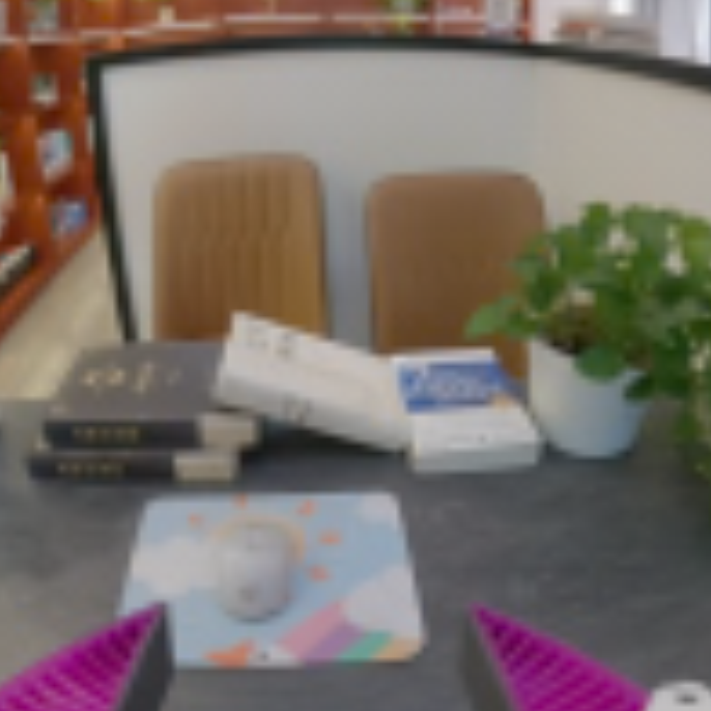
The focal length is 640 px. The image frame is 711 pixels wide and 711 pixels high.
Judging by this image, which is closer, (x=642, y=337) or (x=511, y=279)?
(x=642, y=337)

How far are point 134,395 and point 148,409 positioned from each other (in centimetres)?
3.5

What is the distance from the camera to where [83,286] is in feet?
10.65

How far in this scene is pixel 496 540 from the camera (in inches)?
22.48

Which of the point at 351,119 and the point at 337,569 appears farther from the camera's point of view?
the point at 351,119

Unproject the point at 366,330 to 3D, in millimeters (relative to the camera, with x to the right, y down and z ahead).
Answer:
(31, -71, 1769)

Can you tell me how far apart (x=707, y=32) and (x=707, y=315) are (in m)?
3.64

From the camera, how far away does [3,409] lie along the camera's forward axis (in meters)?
0.76

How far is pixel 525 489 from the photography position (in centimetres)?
63.4

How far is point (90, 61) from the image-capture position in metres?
1.40

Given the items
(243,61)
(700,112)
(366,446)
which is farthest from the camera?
(243,61)

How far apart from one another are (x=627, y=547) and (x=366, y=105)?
50.09 inches

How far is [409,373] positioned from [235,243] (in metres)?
0.85

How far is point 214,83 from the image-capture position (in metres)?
1.46

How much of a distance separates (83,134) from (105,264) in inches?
45.23

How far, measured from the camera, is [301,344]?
0.74 m

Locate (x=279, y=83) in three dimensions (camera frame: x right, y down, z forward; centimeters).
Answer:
(-17.9, -67.6, 146.8)

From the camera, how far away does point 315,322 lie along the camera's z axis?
1500mm

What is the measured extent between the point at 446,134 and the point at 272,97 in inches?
17.68

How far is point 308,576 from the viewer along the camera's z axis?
53.1 centimetres

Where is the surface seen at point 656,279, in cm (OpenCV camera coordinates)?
(26.8, -6.8, 51.6)

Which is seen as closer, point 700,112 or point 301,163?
point 700,112

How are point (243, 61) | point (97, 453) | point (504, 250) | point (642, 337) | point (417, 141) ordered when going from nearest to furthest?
point (642, 337) < point (97, 453) < point (504, 250) < point (243, 61) < point (417, 141)
